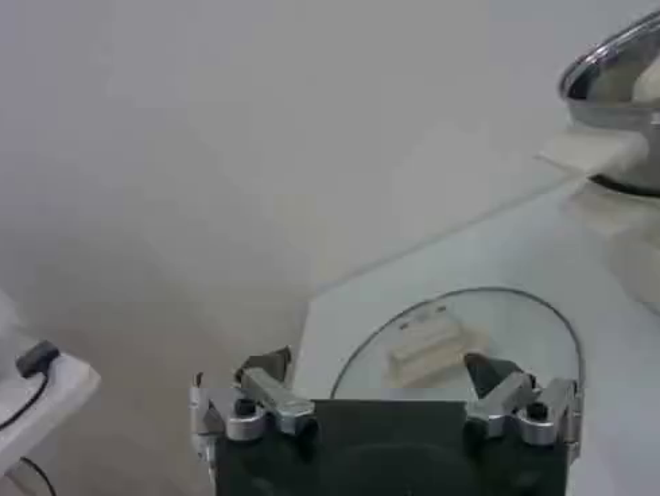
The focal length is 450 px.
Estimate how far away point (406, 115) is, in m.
0.663
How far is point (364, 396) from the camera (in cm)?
51.8
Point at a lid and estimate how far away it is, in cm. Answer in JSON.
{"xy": [499, 322], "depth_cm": 52.0}
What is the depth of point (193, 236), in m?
0.769
